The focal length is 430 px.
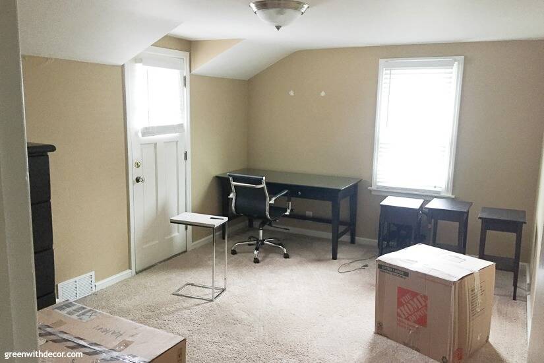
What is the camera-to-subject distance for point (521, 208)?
4238mm

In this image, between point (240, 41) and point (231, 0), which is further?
point (240, 41)

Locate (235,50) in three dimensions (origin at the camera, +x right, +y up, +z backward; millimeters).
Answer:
(-368, 1303, -4328)

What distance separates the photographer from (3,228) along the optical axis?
1.45 ft

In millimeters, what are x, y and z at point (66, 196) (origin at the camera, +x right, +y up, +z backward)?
(-1584, -114, -3348)

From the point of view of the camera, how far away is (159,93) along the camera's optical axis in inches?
163

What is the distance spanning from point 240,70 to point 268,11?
2191mm

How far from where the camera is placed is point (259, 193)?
4391mm

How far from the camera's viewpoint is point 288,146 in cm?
535

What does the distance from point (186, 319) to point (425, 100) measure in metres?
3.20

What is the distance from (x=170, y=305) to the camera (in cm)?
344

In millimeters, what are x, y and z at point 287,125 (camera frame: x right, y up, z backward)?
(193, 681, -5312)

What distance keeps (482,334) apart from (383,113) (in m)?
2.59

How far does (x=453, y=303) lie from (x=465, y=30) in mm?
2346

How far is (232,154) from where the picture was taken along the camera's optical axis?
536 cm

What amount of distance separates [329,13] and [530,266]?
286 cm

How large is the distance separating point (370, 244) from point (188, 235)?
2.07 m

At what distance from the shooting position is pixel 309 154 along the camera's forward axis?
17.2 feet

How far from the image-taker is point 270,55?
4891mm

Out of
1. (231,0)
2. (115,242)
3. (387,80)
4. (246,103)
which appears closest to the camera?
(231,0)

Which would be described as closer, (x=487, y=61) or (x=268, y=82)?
(x=487, y=61)

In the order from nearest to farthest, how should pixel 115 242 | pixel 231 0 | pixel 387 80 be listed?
pixel 231 0 → pixel 115 242 → pixel 387 80

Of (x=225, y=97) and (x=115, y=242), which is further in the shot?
(x=225, y=97)
